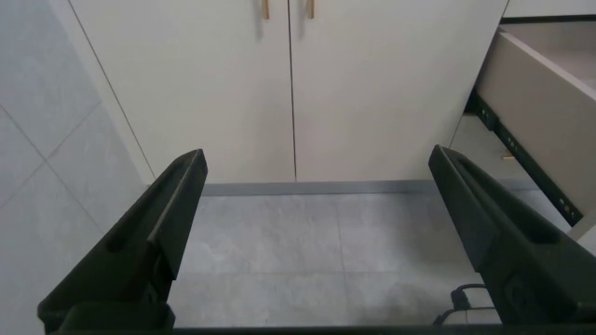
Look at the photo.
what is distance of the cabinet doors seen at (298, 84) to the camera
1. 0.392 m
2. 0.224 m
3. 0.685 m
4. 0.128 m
3.
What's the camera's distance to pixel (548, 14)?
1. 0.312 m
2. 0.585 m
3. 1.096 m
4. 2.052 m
2.
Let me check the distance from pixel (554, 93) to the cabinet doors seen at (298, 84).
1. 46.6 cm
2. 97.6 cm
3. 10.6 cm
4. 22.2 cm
1.
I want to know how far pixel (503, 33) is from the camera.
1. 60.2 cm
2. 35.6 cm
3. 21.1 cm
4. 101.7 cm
1.
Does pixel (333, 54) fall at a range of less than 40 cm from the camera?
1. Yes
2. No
2.
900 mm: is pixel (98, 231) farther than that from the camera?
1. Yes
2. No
2.
